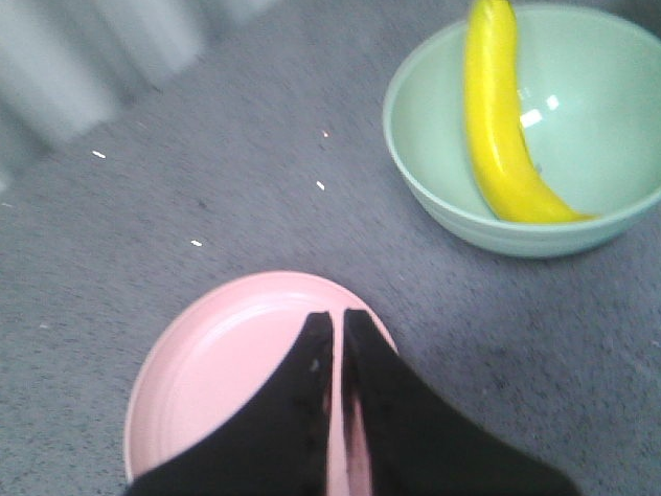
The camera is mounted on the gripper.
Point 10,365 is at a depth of 0.440 meters.
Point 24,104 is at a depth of 0.549 meters.
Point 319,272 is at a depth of 0.424 meters.
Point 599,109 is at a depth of 0.389 meters.
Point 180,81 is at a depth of 0.600 meters.
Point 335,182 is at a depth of 0.472 meters.
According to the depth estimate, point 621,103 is 0.374 meters from the camera.
